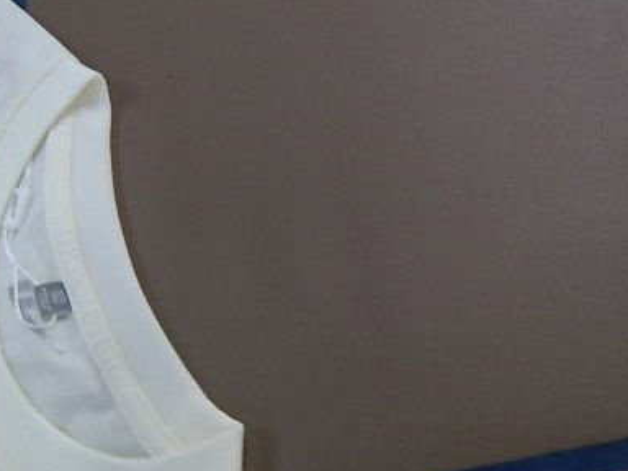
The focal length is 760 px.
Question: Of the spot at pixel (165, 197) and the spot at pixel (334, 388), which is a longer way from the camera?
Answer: spot at pixel (165, 197)

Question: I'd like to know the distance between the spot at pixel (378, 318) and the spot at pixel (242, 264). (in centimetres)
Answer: 5.9

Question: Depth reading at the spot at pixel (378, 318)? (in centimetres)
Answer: 26.8

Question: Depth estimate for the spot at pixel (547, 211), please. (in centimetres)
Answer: 26.3

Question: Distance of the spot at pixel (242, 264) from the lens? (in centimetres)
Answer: 29.3

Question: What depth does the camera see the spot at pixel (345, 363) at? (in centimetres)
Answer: 26.6

